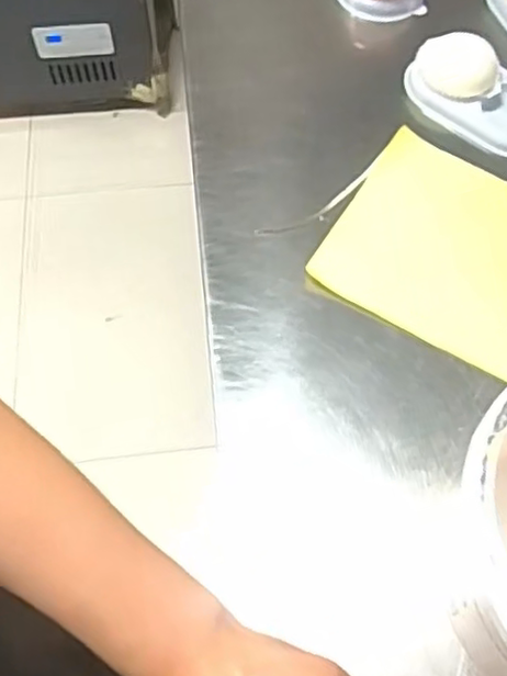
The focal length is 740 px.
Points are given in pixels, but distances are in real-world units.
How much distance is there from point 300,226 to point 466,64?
0.679ft

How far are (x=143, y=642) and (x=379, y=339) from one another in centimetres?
28.6

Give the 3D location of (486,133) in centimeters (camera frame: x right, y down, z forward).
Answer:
(19.8, -17.3, 61.3)

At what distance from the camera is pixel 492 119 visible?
0.615m

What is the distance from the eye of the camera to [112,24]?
4.669 ft

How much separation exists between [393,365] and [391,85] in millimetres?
263

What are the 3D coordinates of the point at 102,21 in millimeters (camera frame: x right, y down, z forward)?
(-292, -614, 1416)

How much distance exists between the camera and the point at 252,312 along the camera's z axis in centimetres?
55.1

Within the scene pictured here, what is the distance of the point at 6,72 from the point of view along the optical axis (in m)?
1.526

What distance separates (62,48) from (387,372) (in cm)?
121.6

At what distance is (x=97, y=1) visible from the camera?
4.525 feet

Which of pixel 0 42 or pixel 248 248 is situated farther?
pixel 0 42

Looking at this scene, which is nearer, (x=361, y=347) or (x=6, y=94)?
(x=361, y=347)

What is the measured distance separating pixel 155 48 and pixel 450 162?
3.414ft

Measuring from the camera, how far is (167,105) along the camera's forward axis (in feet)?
5.086

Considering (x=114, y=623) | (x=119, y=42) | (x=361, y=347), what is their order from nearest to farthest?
(x=114, y=623)
(x=361, y=347)
(x=119, y=42)

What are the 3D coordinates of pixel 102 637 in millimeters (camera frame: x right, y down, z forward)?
(-65, 128, 328)

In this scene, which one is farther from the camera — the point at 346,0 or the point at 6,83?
the point at 6,83

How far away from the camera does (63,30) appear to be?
1.435 meters

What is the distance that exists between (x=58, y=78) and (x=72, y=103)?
6.3 centimetres

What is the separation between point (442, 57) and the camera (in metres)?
0.619

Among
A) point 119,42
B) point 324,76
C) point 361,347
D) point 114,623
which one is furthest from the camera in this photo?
point 119,42

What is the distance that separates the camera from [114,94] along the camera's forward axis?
5.086 ft
